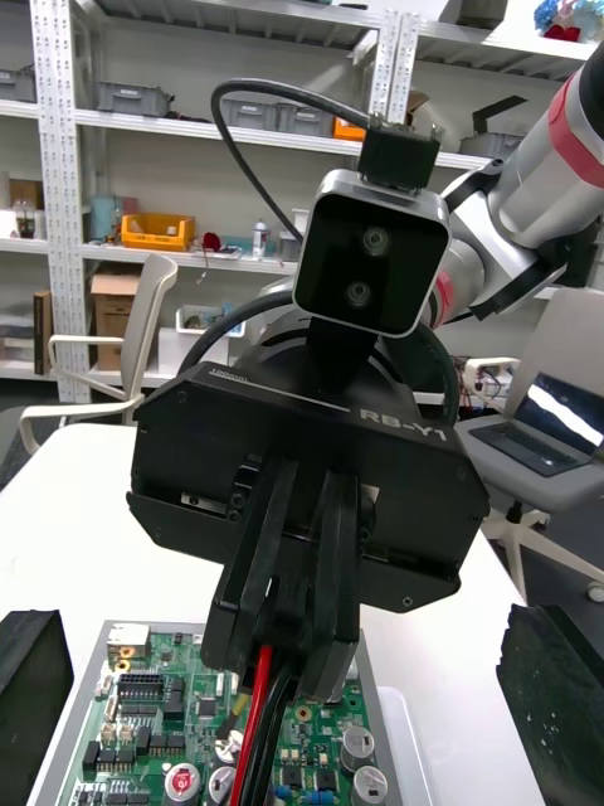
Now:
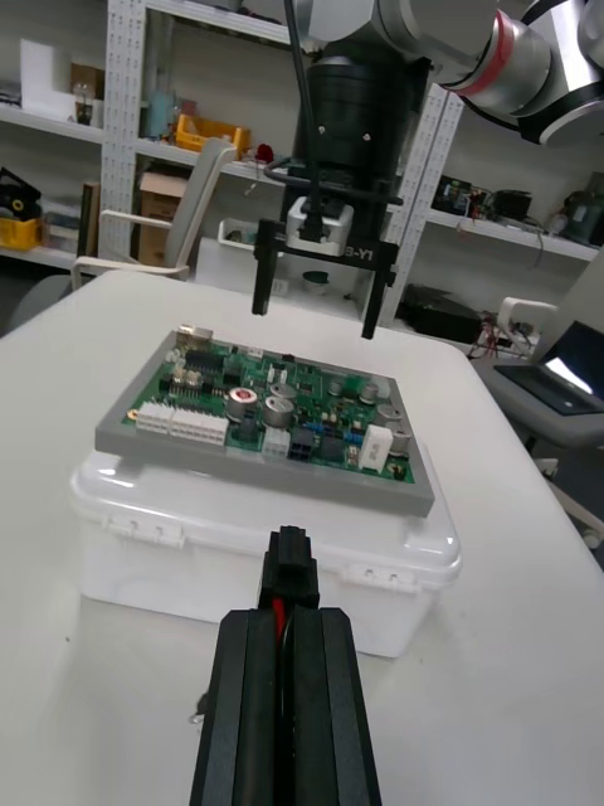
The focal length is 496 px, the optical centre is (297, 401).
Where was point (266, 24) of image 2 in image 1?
[195, 125]
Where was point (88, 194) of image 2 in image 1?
[39, 304]
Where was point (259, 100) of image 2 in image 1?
[199, 189]
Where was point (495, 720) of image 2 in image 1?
out of view
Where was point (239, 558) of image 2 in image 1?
out of view
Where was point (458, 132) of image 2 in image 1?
hidden
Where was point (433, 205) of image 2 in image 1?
hidden
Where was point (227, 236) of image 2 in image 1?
[185, 323]
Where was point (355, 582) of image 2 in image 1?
out of view
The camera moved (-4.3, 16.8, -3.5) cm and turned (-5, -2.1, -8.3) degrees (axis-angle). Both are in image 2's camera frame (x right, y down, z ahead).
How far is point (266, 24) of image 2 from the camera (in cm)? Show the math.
In image 1: (195, 125)
Lens distortion: too large to triangulate
Depth by eye ≈ 211.7 cm
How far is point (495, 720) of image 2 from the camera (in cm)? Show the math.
In image 1: out of view, so can't triangulate
Depth by eye ≈ 32.8 cm
